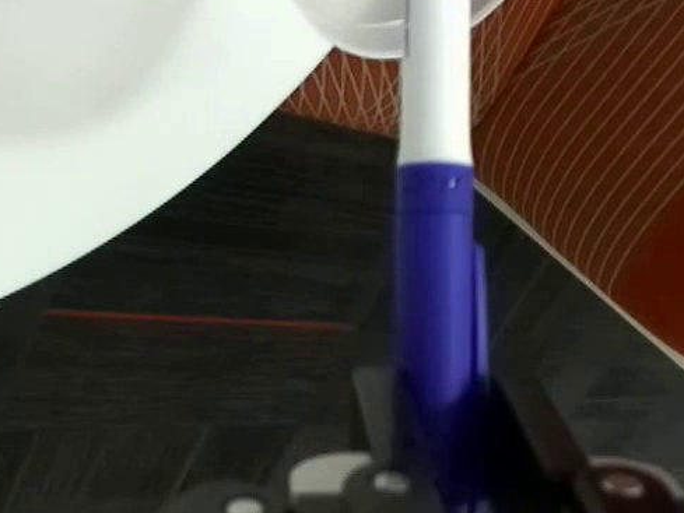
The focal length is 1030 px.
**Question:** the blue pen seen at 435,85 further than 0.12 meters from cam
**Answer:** yes

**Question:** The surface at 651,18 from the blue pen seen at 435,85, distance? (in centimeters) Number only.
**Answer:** 72.5

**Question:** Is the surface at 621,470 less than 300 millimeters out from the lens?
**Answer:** yes

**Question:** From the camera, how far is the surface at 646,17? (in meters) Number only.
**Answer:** 0.844

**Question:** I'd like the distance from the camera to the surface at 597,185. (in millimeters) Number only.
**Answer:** 877

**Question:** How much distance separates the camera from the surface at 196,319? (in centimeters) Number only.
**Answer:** 149.1

